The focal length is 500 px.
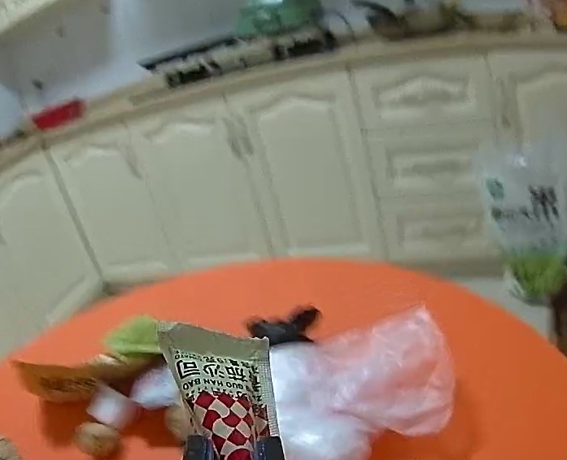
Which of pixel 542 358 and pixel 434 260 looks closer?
pixel 542 358

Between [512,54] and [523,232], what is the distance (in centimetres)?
51.4

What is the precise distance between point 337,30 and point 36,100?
60.59 inches

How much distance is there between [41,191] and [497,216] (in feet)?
5.191

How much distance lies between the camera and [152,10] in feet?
6.492

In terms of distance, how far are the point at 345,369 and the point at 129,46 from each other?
2129 millimetres

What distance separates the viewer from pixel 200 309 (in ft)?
1.464

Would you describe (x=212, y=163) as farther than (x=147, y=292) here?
Yes

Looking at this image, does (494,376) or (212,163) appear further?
(212,163)

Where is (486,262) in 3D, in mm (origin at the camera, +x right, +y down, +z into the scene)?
(672, 85, 1564)

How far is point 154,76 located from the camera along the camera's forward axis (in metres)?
1.954

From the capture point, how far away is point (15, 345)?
5.062ft

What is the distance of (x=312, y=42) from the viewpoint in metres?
1.584

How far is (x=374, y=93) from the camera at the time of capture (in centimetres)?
144.2

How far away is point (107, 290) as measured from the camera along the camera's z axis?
80.38 inches

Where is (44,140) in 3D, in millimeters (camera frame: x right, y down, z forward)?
(-908, -382, 1779)

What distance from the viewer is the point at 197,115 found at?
63.48 inches
